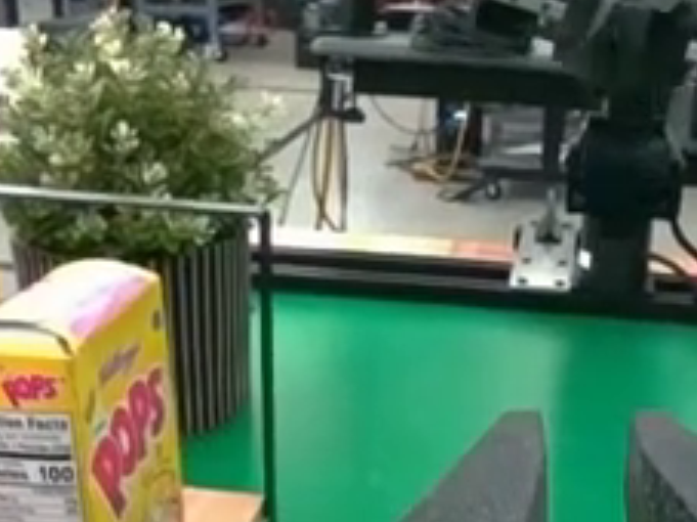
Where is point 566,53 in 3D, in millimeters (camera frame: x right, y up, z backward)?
(130, 123, -578)

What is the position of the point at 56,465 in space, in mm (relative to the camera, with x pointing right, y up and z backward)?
(-89, -64, -325)

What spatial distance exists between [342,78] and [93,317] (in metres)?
0.98

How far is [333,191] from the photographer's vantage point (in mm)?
1499

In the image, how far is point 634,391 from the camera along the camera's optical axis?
0.64 m

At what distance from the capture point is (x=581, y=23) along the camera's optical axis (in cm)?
57.1

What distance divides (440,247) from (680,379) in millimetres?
299

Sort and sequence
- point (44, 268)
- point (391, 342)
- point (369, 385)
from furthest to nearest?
point (391, 342), point (369, 385), point (44, 268)

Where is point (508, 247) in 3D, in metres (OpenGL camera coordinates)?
(0.149, 0.013, -0.910)

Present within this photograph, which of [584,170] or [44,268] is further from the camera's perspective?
[584,170]

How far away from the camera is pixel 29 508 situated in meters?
0.33

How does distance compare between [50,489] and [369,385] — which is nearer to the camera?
[50,489]

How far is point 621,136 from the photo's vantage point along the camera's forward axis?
730 millimetres

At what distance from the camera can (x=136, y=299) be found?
1.190ft

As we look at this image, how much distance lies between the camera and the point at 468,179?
13.214 feet

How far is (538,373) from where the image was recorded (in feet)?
2.20

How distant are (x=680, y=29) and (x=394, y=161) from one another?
11.983 ft

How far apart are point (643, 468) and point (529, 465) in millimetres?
11

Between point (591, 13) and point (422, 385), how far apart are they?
0.26 meters

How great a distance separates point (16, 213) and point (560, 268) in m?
0.43

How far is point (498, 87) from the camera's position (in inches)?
47.24

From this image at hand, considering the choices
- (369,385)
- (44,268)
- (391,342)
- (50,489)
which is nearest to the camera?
(50,489)

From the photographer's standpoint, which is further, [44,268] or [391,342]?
[391,342]
